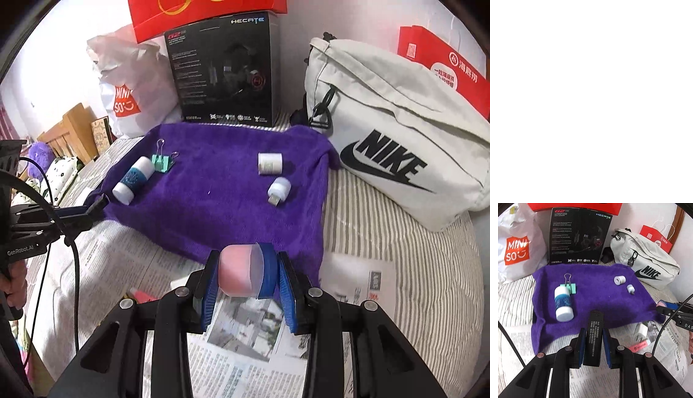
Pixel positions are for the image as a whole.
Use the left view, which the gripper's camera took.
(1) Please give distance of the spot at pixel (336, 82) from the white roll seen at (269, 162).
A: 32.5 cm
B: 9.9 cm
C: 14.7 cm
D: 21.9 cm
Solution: C
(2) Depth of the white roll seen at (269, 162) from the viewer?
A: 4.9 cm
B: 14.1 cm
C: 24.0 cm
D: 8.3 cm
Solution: C
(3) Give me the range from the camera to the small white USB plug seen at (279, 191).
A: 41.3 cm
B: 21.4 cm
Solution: B
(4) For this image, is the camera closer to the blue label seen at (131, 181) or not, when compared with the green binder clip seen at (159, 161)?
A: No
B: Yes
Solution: B
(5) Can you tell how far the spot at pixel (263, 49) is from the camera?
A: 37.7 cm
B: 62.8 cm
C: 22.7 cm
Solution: C
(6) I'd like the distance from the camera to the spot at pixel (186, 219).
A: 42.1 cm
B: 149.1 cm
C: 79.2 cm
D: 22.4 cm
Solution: D
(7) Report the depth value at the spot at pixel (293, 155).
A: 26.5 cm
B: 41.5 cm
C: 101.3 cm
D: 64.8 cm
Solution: A
